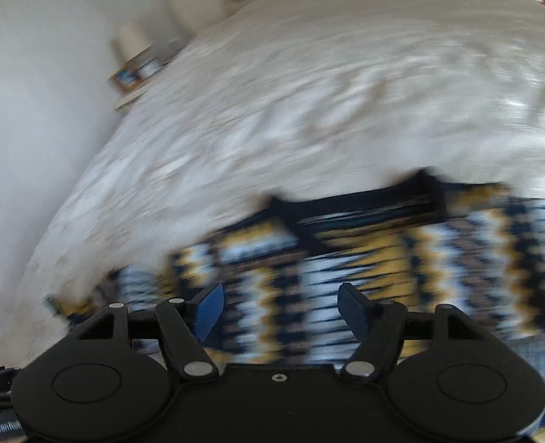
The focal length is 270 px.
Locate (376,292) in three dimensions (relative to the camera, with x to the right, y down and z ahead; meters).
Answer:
(0.083, 0.057, 0.204)

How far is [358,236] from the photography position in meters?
0.239

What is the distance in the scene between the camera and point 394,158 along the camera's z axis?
0.915ft

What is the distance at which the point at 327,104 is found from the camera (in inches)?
15.26

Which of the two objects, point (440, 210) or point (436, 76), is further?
point (436, 76)

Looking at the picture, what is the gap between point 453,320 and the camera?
0.072 m

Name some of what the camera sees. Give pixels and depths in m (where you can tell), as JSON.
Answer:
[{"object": "pale wall", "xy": [39, 94]}, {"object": "sweater", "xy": [387, 263], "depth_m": 0.212}]

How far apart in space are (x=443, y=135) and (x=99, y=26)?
1.981 m

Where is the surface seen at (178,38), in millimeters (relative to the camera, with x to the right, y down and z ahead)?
(-584, -1127, 1335)

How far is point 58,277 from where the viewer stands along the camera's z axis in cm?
40.4

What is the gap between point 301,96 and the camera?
428 mm

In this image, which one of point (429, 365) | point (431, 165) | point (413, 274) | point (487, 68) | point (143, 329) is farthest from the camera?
point (487, 68)

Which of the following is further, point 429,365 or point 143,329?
point 143,329

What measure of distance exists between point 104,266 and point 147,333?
1.194ft

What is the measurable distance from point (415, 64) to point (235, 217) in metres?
0.404

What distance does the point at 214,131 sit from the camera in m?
0.465

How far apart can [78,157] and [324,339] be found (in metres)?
1.531

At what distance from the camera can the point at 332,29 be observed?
0.592 meters
